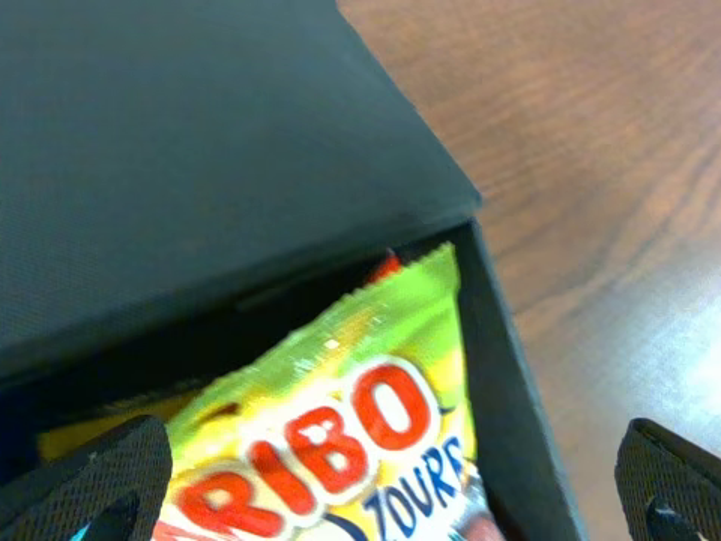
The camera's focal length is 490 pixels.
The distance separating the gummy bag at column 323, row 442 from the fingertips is 2.9 cm.
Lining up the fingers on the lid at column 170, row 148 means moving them 5.7 cm to the left and 4.5 cm up.
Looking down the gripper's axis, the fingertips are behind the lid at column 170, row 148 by 5.9 cm.
